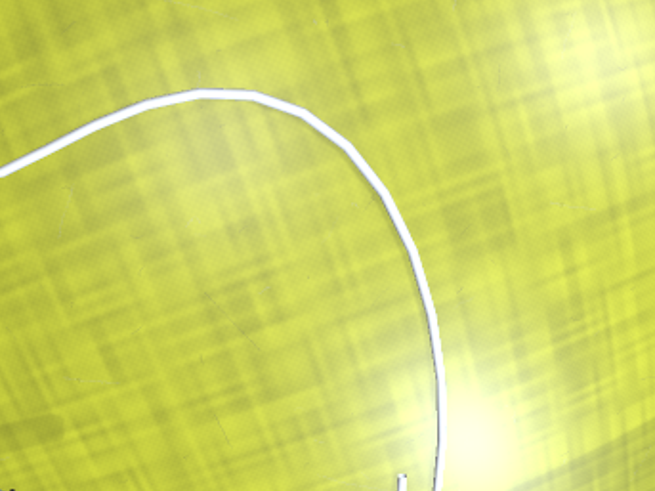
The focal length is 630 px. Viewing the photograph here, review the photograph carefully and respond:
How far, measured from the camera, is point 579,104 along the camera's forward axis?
8.05 inches

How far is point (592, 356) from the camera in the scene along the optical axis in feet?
0.74

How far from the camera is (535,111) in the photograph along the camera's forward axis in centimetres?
20.3

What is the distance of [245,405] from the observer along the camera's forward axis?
0.21 metres

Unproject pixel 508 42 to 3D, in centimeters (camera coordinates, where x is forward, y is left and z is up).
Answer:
(19.7, -6.1, 6.7)

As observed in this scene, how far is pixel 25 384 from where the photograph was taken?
19.6 centimetres

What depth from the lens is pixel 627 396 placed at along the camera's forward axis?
0.23 metres

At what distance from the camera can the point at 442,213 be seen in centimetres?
20.5

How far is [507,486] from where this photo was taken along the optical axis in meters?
0.23

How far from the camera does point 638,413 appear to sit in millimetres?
235
